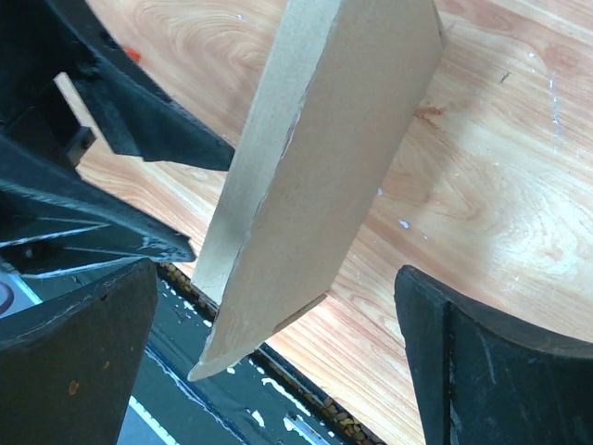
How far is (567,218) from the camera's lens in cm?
22.6

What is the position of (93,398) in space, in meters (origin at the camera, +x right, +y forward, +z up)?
(-0.052, 0.099, -0.044)

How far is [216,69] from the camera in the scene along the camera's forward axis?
303 mm

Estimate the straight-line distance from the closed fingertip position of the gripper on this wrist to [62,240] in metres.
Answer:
0.097

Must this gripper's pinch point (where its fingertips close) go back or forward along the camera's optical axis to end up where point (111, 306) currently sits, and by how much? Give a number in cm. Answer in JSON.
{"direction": "back", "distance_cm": 4.0}

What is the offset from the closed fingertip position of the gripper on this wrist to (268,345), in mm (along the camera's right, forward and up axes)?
(-14, 167, -81)

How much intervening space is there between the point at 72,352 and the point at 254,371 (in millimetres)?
247

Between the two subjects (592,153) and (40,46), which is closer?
(40,46)

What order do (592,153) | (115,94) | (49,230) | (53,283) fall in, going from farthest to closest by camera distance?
1. (53,283)
2. (592,153)
3. (115,94)
4. (49,230)

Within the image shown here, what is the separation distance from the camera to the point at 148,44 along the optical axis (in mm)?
325

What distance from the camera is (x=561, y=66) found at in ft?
0.718

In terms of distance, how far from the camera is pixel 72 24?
0.545 ft

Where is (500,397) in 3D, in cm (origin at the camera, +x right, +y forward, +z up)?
(3.8, 7.3, -3.2)

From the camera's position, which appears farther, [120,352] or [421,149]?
[421,149]

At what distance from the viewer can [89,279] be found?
379mm

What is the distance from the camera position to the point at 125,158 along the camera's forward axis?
0.347m

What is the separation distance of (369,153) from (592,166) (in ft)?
0.409

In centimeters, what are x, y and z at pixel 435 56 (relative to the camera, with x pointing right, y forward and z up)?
(8.0, 22.9, 9.6)

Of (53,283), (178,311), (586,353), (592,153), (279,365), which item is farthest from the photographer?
(53,283)

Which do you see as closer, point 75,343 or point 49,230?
point 75,343

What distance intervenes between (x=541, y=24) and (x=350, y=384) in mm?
256

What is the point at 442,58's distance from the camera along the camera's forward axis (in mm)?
242

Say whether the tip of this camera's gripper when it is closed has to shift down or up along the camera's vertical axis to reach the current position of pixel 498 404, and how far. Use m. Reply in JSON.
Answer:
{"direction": "down", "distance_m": 0.017}

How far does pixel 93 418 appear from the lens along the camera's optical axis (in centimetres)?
9.9

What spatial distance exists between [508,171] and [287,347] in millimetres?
194

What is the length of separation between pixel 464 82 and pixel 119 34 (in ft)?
0.921

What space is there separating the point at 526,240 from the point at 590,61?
10.2 centimetres
